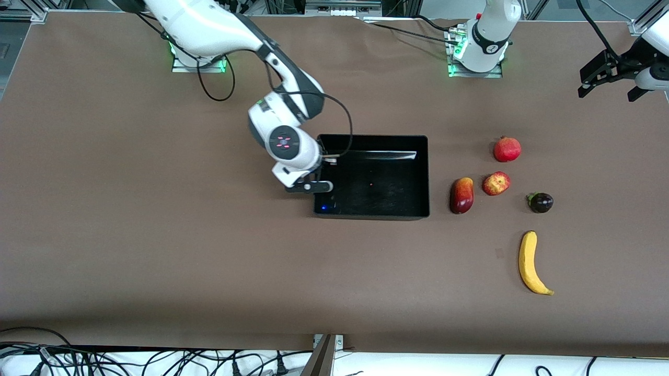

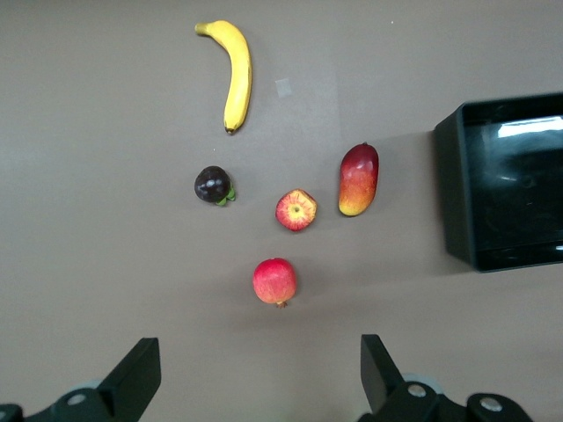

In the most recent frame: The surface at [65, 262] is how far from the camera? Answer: 638 millimeters
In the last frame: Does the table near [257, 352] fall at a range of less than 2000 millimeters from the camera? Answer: yes
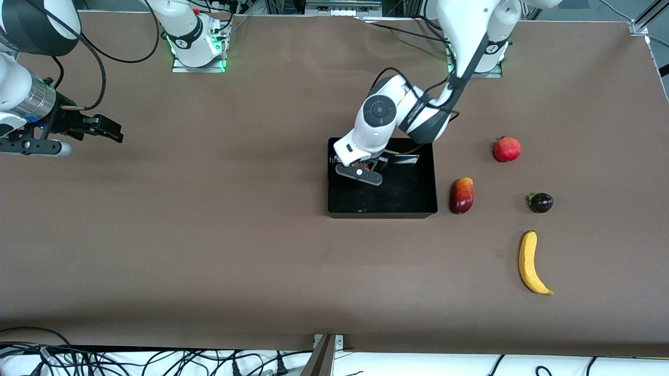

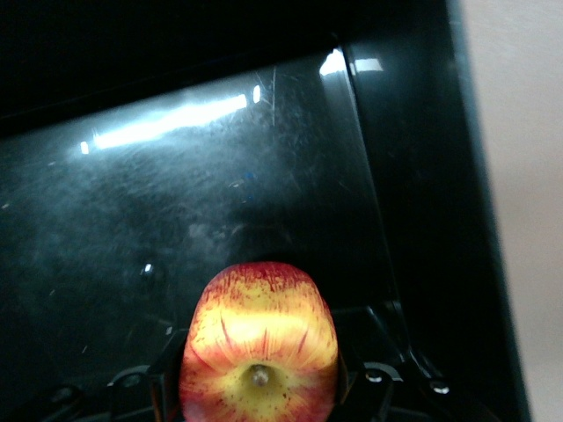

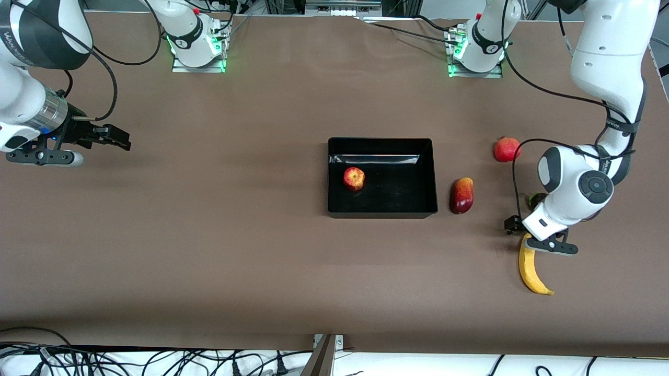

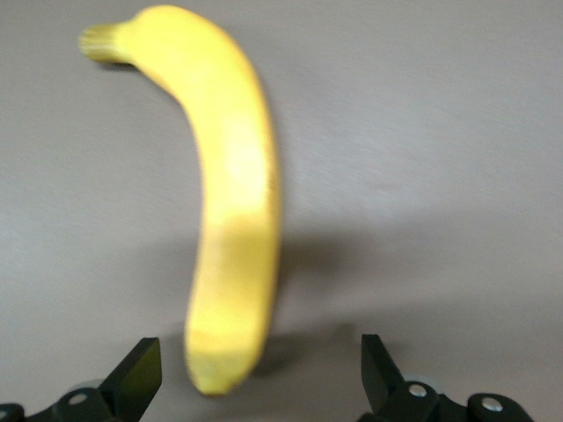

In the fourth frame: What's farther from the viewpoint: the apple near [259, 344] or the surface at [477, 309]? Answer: the surface at [477, 309]
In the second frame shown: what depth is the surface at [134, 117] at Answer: 607 millimeters
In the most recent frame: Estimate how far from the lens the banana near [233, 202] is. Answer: 146 millimeters
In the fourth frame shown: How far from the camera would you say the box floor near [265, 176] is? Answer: 208 millimeters
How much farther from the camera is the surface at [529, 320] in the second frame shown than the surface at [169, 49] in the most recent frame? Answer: 474 millimeters
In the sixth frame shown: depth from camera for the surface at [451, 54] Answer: 167 millimeters
